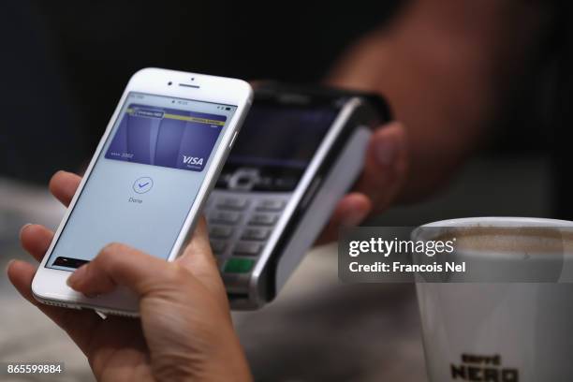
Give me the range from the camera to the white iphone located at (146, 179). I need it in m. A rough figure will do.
0.61m, roughly.
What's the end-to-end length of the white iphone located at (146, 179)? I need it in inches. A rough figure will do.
I'd put the white iphone located at (146, 179) at 6in.
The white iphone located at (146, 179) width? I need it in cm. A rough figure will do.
It measures about 6cm.
